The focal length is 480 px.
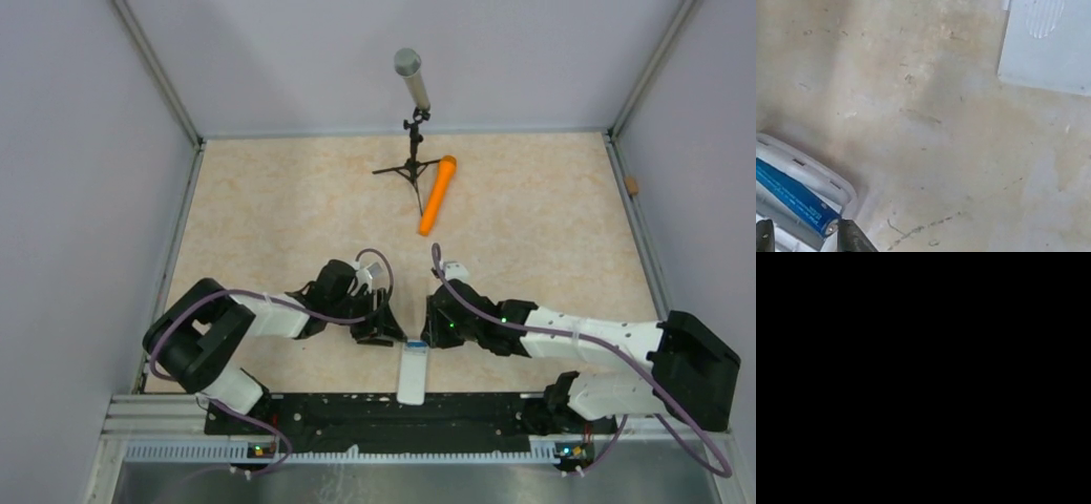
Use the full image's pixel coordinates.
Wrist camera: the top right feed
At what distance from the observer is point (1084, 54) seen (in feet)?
0.520

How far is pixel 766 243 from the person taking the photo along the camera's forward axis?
0.372 ft

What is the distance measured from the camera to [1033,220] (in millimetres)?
176

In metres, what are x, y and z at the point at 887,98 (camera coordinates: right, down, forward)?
(-0.014, -0.010, 0.177)

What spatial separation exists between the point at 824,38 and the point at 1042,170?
8.9 centimetres

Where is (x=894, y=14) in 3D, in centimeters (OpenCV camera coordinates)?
(-1.1, -3.8, 17.1)

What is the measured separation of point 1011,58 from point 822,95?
6.8 cm

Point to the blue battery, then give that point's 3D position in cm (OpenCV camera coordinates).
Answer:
(793, 196), at (-4.8, 2.6, 17.2)

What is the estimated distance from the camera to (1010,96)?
17.0cm

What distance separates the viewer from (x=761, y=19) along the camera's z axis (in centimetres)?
17.9

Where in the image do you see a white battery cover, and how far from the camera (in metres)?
[1077,3], 0.157 metres

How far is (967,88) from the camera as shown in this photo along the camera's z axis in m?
0.172

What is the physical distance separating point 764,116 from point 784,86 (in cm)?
1.6

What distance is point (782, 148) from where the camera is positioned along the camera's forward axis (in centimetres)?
17.9

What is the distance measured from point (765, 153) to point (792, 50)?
4.0cm

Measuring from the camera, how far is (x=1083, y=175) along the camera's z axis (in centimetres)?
17.1
